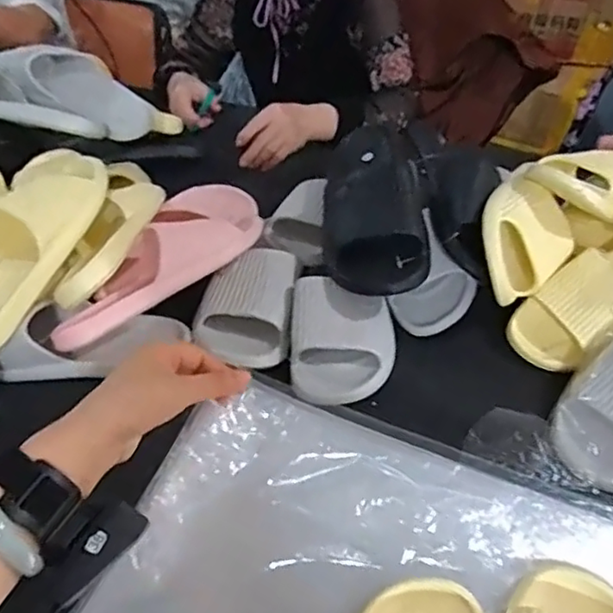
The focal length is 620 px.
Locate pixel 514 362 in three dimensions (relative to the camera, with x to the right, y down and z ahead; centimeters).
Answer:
(22.3, 6.0, 64.3)

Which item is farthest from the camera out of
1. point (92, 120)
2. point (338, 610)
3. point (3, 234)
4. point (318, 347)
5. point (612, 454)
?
point (92, 120)

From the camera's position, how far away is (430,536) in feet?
1.490

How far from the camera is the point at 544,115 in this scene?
7.010 feet

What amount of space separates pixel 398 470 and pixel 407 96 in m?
0.826

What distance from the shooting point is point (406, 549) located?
1.454 feet

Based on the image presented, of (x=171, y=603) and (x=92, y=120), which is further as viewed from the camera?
(x=92, y=120)

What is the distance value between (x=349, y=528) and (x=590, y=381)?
0.927ft

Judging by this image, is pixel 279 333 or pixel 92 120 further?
pixel 92 120

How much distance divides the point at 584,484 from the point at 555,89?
1.977m

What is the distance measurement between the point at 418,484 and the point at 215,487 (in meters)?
0.158

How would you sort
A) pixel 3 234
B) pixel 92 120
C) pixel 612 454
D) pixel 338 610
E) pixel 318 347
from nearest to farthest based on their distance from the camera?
pixel 338 610 < pixel 612 454 < pixel 318 347 < pixel 3 234 < pixel 92 120

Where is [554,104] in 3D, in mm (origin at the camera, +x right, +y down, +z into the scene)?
(868, -703, 2123)

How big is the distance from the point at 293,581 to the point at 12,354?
0.387 m

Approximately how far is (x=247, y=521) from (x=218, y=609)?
64 millimetres

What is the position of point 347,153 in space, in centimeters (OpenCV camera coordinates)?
(5.2, -19.3, 78.5)

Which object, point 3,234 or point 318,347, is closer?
point 318,347

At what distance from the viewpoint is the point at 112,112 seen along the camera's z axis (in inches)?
37.28

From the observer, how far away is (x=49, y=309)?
70.2 cm

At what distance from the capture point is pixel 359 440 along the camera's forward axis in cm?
50.4

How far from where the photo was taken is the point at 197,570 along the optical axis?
0.453 m

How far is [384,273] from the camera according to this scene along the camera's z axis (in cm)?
64.4

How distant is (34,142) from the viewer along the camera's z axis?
893 mm
